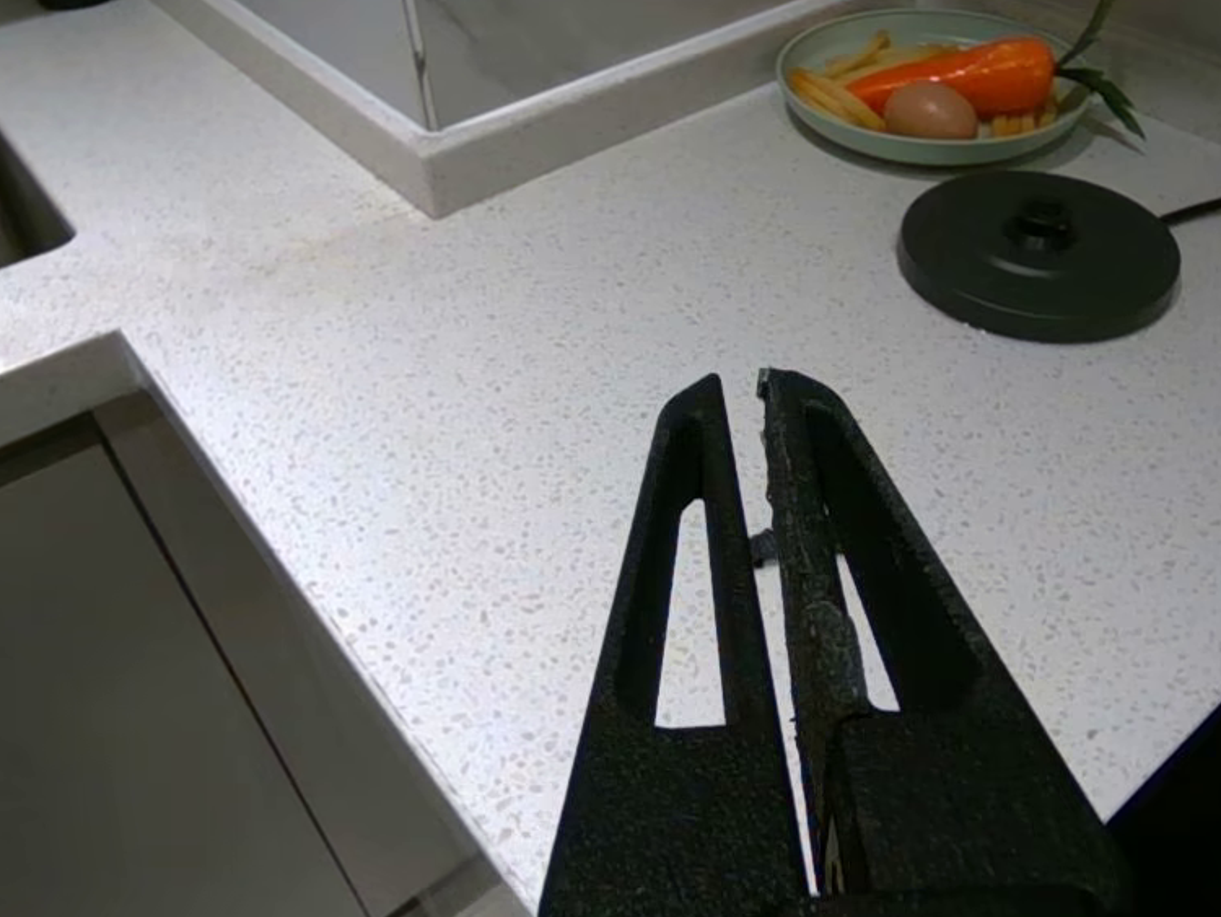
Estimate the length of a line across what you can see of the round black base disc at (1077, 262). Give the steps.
Actual span ≈ 13.8 cm
Edges: (902, 233), (1178, 279)
Span in the image = √((1178 − 902)² + (279 − 233)²) = 280 px
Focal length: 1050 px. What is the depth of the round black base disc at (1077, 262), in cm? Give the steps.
Depth = focal length × actual span ÷ span in the image = 1050 × 13.8 ÷ 280 = 51.8 cm
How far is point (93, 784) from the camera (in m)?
0.709
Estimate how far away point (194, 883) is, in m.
0.835
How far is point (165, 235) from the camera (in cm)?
60.3
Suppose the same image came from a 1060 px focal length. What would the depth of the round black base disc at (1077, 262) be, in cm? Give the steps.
Depth = focal length × actual span ÷ span in the image = 1060 × 13.8 ÷ 280 = 52.2 cm
